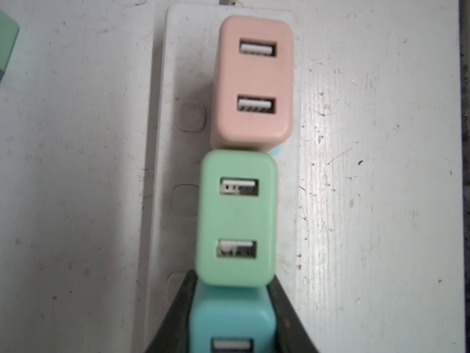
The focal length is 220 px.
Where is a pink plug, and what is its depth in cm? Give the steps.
Position in the image: (253, 81)
Opposite edges: (215, 81), (293, 86)
Apparent size = sqrt((293 - 215)^2 + (86 - 81)^2) = 78 px
Physical size: about 2.6 cm
Distance = focal length * physical size / apparent size = 220 * 2.6 / 78 = 7.3 cm
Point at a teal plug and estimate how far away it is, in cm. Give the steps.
Position in the image: (233, 318)
Opposite edges: (189, 315), (275, 317)
Apparent size = sqrt((275 - 189)^2 + (317 - 315)^2) = 86 px
Physical size: about 2.6 cm
Distance = focal length * physical size / apparent size = 220 * 2.6 / 86 = 6.7 cm
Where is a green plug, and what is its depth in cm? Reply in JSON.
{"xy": [236, 217], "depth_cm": 6.9}
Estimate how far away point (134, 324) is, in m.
0.14
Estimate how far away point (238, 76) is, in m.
0.07
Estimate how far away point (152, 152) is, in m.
0.14
